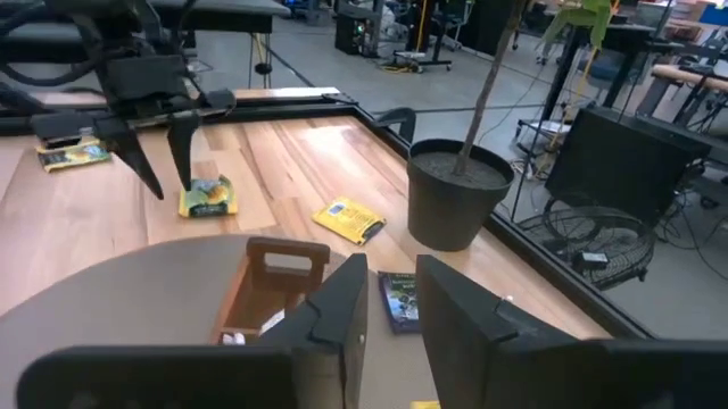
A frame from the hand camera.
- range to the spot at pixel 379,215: 48.0 cm
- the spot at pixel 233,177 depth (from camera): 51.0 cm
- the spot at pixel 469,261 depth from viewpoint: 42.6 cm
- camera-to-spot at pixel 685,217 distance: 241.5 cm
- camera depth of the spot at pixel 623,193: 203.3 cm
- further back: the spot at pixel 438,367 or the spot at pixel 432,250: The spot at pixel 432,250
